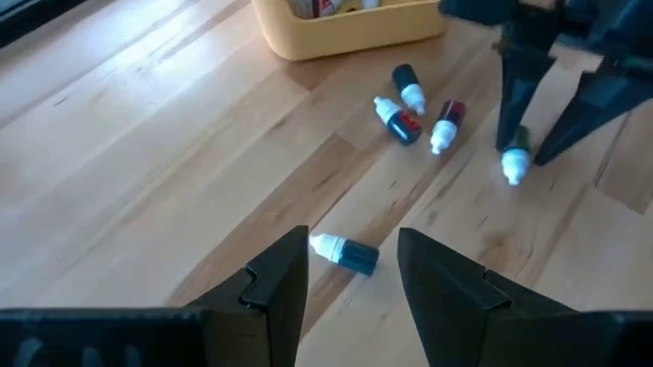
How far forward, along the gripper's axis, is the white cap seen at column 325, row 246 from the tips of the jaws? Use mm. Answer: 100 mm
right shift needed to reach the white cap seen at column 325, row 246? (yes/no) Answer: No
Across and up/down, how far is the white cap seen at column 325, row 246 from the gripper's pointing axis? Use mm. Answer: 12 mm to the left, then 59 mm down
